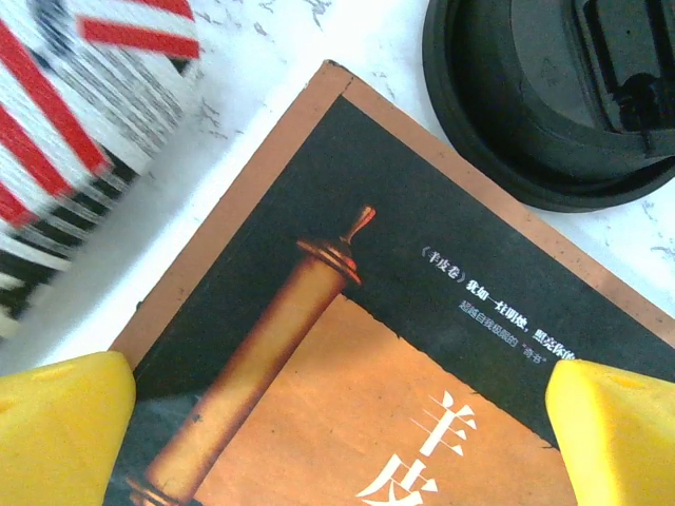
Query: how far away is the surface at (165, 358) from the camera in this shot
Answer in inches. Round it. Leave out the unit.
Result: 4
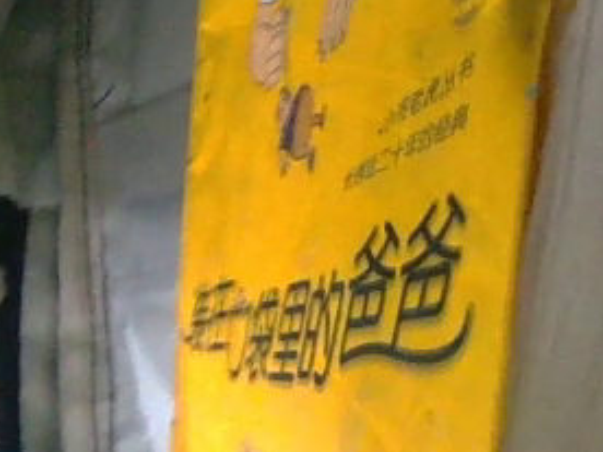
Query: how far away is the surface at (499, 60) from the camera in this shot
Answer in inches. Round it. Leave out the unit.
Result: 3
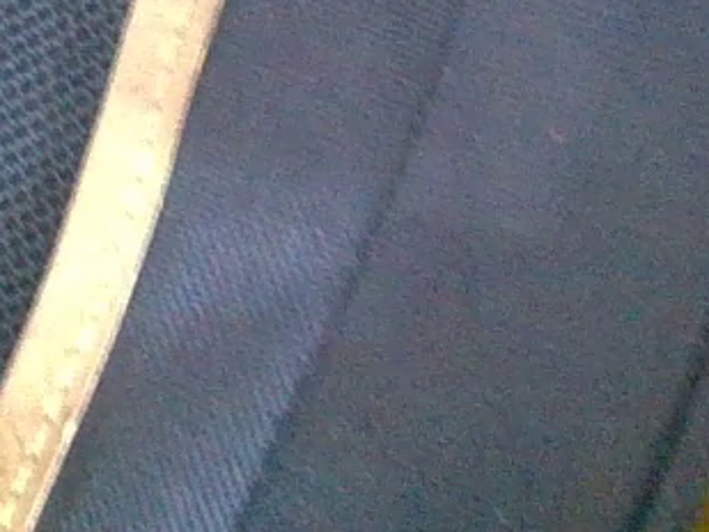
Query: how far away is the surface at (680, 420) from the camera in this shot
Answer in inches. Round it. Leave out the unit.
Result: 3
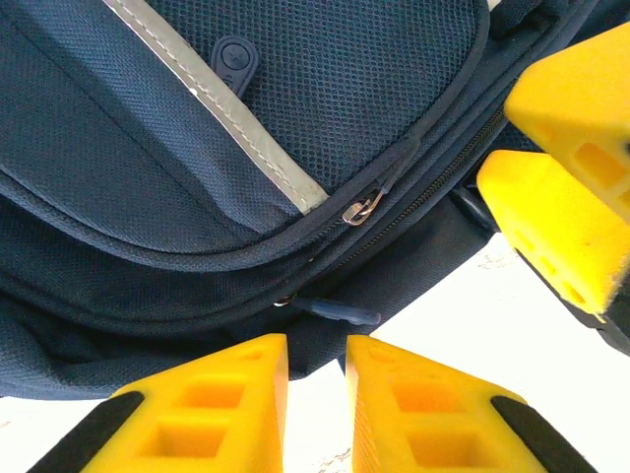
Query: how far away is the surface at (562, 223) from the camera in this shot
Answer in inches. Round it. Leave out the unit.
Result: 5
